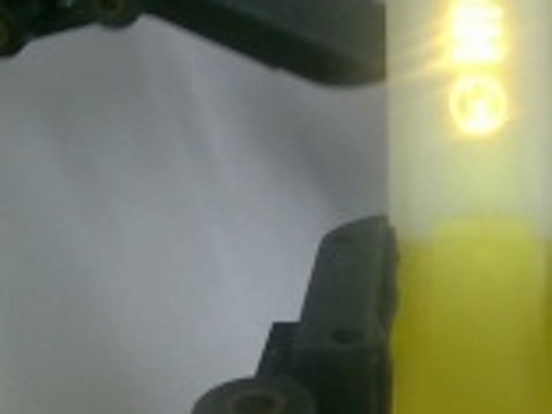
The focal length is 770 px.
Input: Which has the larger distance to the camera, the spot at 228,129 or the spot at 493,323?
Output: The spot at 228,129
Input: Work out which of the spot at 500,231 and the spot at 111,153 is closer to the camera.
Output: The spot at 500,231
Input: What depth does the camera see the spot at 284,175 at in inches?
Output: ~7.4 inches
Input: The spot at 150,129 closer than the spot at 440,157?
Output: Nope
